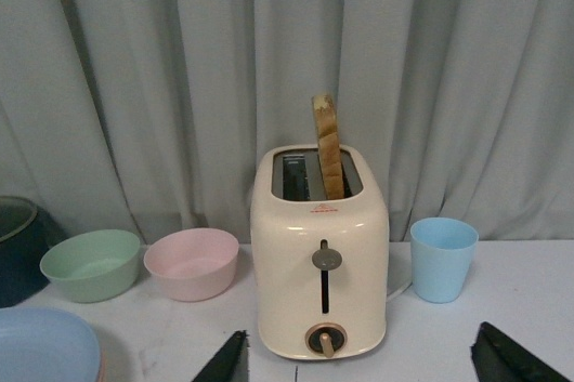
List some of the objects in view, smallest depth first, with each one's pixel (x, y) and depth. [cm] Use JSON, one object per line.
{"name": "cream toaster", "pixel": [321, 263], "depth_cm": 33.9}
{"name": "bread slice", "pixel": [328, 143], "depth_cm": 40.8}
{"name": "blue cup", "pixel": [443, 249], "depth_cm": 46.5}
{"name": "green bowl", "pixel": [95, 265], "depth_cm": 58.8}
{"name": "pink bowl", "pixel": [195, 264], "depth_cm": 59.0}

